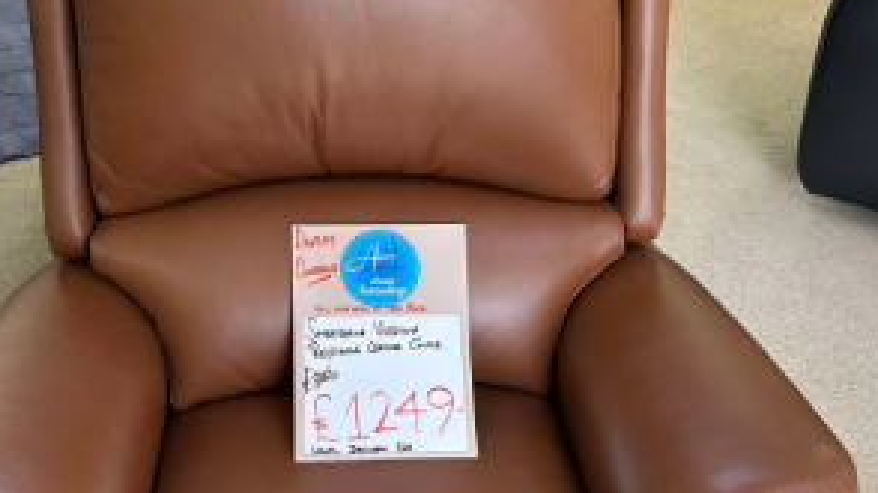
How wide does the white price tag located at x=380, y=342 measure? Round it. Answer in a sentence.
The span of the white price tag located at x=380, y=342 from edge to edge is 0.2 metres.
camera to the white price tag located at x=380, y=342 distance pls
Round it. Answer in a sentence.
The distance between the lens and the white price tag located at x=380, y=342 is 2.1 metres.
